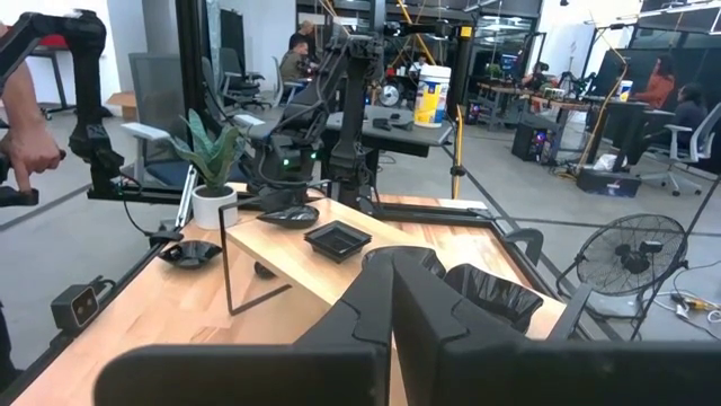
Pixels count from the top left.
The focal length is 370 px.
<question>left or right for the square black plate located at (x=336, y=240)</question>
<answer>left</answer>
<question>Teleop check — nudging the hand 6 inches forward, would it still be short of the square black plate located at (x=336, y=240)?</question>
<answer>yes</answer>
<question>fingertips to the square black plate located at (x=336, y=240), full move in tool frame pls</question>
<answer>1.5 inches to the left, 5.7 inches down, 12.4 inches forward</answer>
